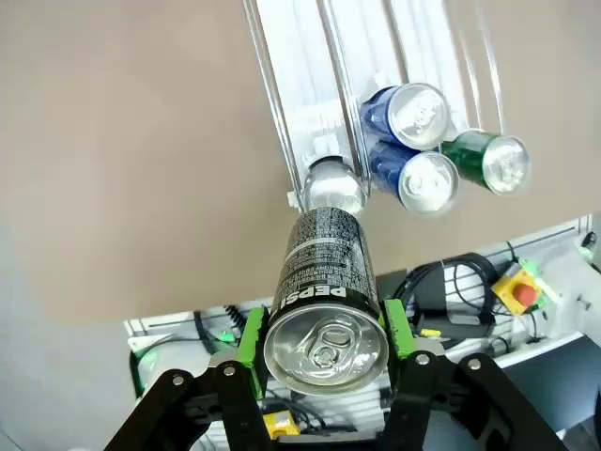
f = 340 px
The camera's distance to the can at x=323, y=282 comes out to 0.134 meters.
The camera's distance to the surface at x=519, y=191 comes out to 0.399 meters.
The estimated depth of the surface at x=528, y=85 from the camera is 0.350 meters.
The distance from the camera to the surface at x=297, y=146 is 0.377 meters.
From where the picture was taken, the surface at x=505, y=197 is about 0.402 meters away.
Relative to the camera, the surface at x=99, y=220 sits at a depth of 0.414 meters.
